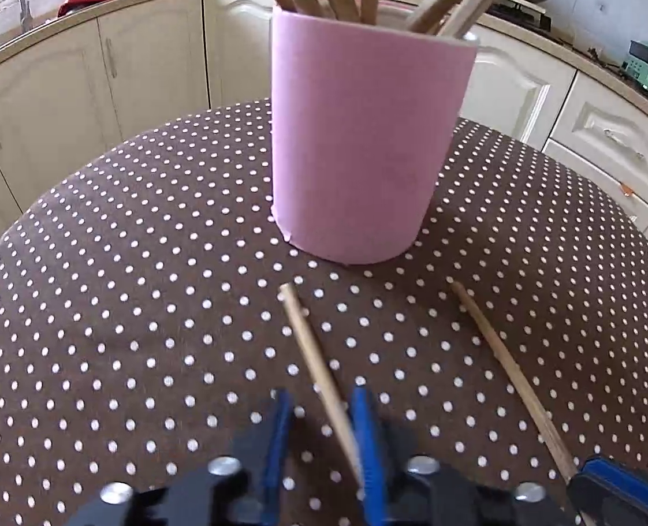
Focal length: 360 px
Work out which of point (345, 299) and the pink cup at (363, 152) is closer to the camera. Answer: The pink cup at (363, 152)
I'm wondering how far the pink cup at (363, 152) is from the worktop at (131, 326). A rough figure will do. Answer: 0.13 m
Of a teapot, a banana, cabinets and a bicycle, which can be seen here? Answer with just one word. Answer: Cabinets
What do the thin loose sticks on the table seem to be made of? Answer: Light-coloured wood
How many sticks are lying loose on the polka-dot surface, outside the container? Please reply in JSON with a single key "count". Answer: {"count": 2}
